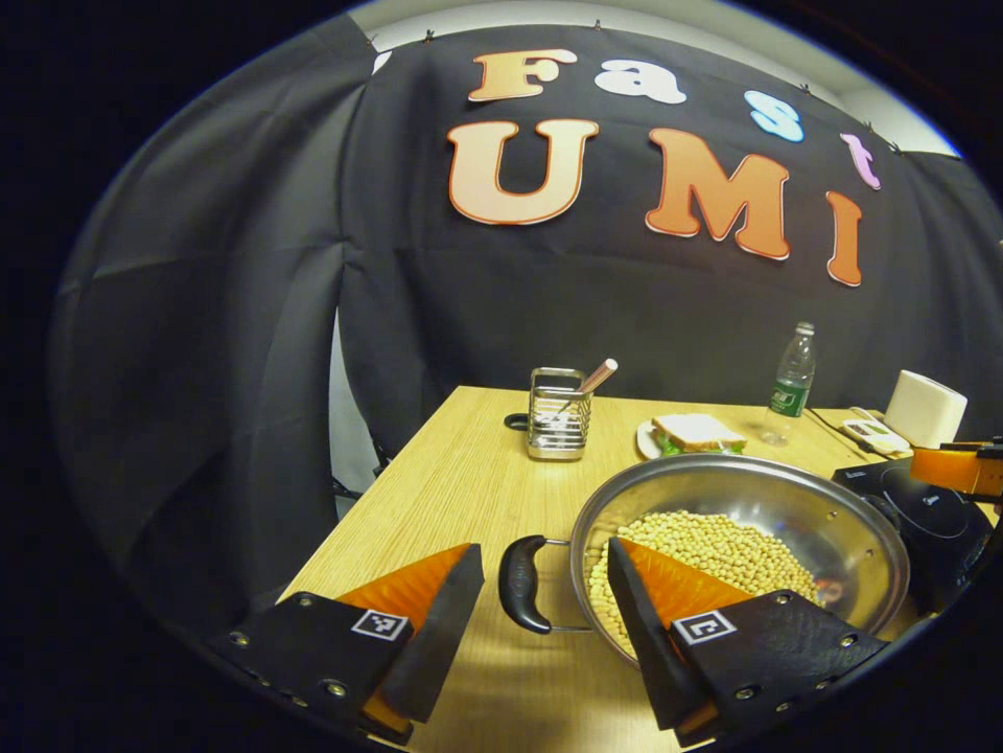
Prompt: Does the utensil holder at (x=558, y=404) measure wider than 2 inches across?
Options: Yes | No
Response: Yes

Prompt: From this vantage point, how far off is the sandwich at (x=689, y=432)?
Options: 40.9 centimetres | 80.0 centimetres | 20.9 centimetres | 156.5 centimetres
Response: 40.9 centimetres

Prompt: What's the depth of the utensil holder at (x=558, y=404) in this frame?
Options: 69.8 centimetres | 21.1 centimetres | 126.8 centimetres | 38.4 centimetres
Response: 38.4 centimetres

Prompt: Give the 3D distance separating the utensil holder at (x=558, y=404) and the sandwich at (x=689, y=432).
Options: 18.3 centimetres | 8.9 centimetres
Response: 18.3 centimetres

